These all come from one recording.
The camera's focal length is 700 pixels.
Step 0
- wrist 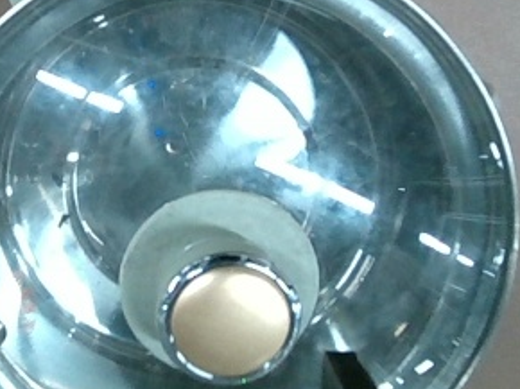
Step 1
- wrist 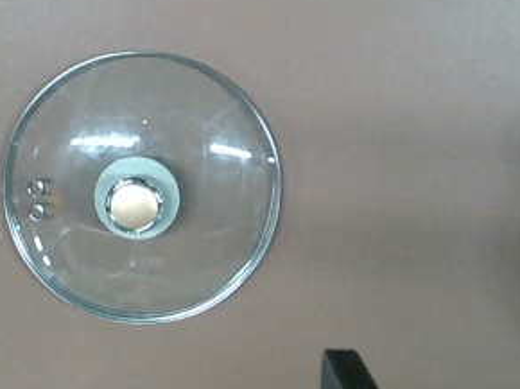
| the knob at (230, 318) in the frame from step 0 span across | 0.061 m |
